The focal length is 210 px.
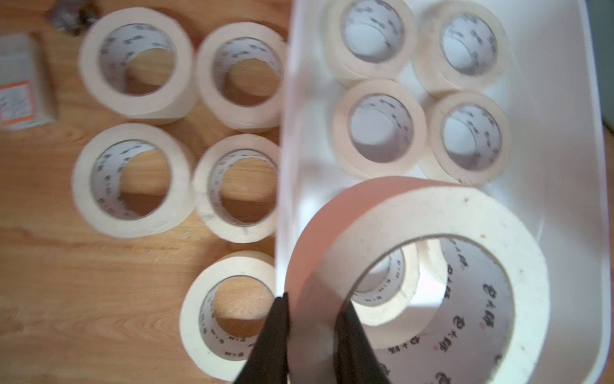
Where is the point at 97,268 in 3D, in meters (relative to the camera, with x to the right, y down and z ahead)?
(-0.243, 0.088, 0.246)

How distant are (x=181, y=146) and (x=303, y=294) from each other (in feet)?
0.76

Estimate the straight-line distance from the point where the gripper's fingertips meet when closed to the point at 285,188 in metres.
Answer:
0.10

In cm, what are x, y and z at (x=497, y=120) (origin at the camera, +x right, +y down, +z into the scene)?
(23.5, -7.6, 26.8)

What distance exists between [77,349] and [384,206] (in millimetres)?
362

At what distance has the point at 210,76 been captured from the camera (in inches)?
9.61

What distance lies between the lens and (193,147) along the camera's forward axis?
0.27 metres

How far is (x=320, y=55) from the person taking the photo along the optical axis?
0.948 ft

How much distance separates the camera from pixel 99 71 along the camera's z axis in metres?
0.23

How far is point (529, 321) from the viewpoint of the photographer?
0.09 m

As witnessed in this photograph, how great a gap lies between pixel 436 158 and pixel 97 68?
39.0cm

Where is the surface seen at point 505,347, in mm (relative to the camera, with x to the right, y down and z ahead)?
(83, 65, 92)

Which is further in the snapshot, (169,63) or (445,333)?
(169,63)

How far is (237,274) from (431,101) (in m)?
0.32

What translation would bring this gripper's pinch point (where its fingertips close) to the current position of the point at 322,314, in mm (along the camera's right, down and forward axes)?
(4, -7, -17)

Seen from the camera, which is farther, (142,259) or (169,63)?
(169,63)

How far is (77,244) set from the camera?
0.24 metres

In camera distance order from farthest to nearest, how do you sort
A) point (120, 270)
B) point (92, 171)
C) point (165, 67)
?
point (165, 67), point (120, 270), point (92, 171)

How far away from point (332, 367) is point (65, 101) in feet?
1.26

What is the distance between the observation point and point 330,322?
7.8cm

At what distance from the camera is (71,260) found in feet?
0.80

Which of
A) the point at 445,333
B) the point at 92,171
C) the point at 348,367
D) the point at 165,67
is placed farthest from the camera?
the point at 165,67

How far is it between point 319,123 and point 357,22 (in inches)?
5.53

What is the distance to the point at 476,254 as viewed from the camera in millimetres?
100

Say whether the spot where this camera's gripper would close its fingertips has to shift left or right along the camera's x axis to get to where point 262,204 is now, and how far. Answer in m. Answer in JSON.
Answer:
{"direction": "left", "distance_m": 0.060}

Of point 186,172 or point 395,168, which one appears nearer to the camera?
point 186,172

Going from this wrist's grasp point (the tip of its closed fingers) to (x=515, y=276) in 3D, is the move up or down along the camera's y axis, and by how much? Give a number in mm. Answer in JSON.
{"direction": "up", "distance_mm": 17}
